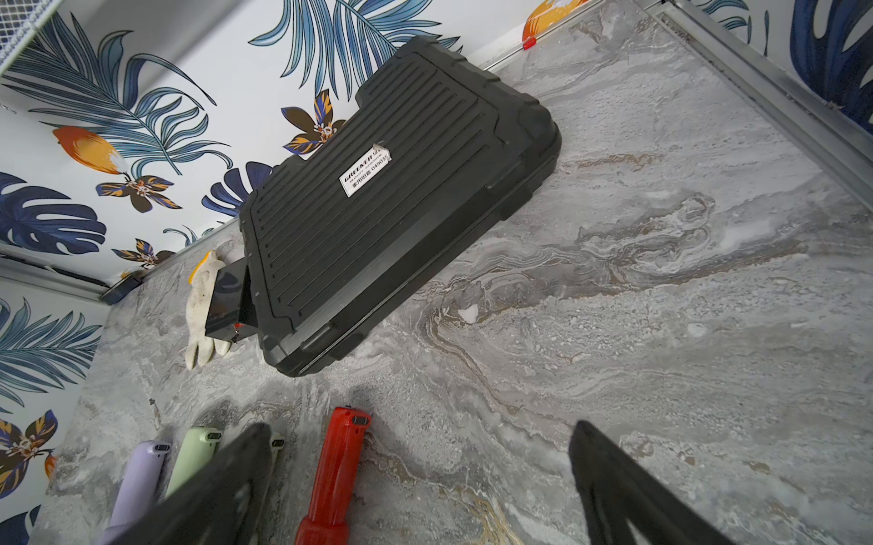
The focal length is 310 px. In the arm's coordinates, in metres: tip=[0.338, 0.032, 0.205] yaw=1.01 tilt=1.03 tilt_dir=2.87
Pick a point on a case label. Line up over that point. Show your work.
Case label: pixel (371, 163)
Where the gripper would land: (524, 444)
Gap right in the image ≈ -0.121 m
Gap up in the image ≈ 0.264 m
Image right, in the arm's axes = (cos(yaw), sin(yaw)) = (cos(1.01), sin(1.01)) = (0.532, 0.847)
Image up, in the arm's axes = (-sin(yaw), cos(yaw)) = (-0.847, 0.532)
Move = gap right × image right + gap up × image up = -0.121 × (0.532, 0.847) + 0.264 × (-0.847, 0.532) = (-0.288, 0.038) m
Target = tip + move = (0.338, 0.032) + (-0.288, 0.038) = (0.050, 0.070) m
Distance to move = √((-0.288)² + 0.038²) = 0.290 m
Already lined up (within 0.02 m)? 0.290 ≥ 0.02, so no
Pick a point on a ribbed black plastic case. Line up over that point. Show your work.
Ribbed black plastic case: pixel (341, 254)
Where the gripper would land: (524, 444)
Gap right in the image ≈ -0.150 m
Gap up in the image ≈ 0.160 m
Image right, in the arm's axes = (cos(yaw), sin(yaw)) = (cos(1.01), sin(1.01)) = (0.532, 0.847)
Image up, in the arm's axes = (-sin(yaw), cos(yaw)) = (-0.847, 0.532)
Move = gap right × image right + gap up × image up = -0.150 × (0.532, 0.847) + 0.160 × (-0.847, 0.532) = (-0.215, -0.042) m
Target = tip + move = (0.338, 0.032) + (-0.215, -0.042) = (0.123, -0.010) m
Distance to move = √((-0.215)² + (-0.042)²) = 0.219 m
Already lined up (within 0.02 m)? 0.219 ≥ 0.02, so no
